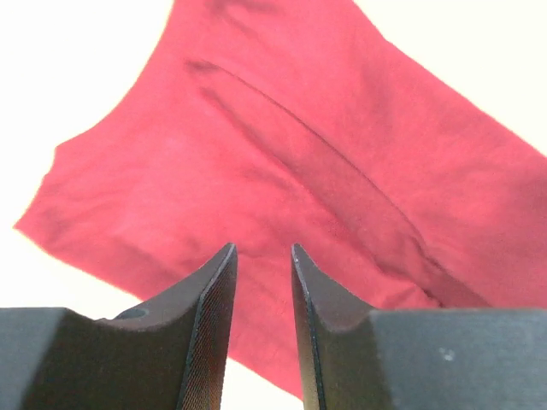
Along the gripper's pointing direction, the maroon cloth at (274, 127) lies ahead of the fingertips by 11.3 cm.
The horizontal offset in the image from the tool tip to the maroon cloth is 0.5 cm right.
